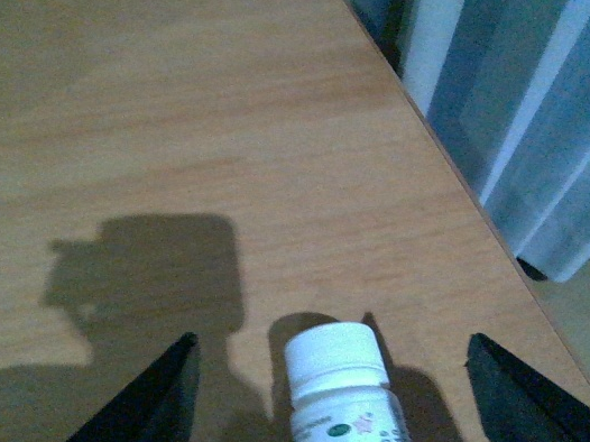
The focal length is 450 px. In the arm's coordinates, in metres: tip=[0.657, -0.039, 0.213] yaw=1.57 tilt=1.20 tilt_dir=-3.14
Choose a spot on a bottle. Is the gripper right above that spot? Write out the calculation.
Bottle: at (344, 425)
Going straight down, the gripper lands at: (323, 389)
Offset right in the picture ≈ 0.005 m
Offset up in the picture ≈ -0.010 m
Picture right, in the arm's axes = (cos(yaw), sin(yaw)) = (cos(1.57), sin(1.57)) = (0.001, 1.000)
Picture up, in the arm's axes = (-sin(yaw), cos(yaw)) = (-1.000, 0.001)
Move = offset right × picture right + offset up × picture up = 0.005 × (0.001, 1.000) + (-0.010) × (-1.000, 0.001) = (0.010, 0.005) m
New position = tip + move = (0.657, -0.039) + (0.010, 0.005) = (0.667, -0.034) m
Length of the move = √(0.010² + 0.005²) = 0.011 m
Lined up (within 0.02 m)? 0.011 < 0.02, so yes
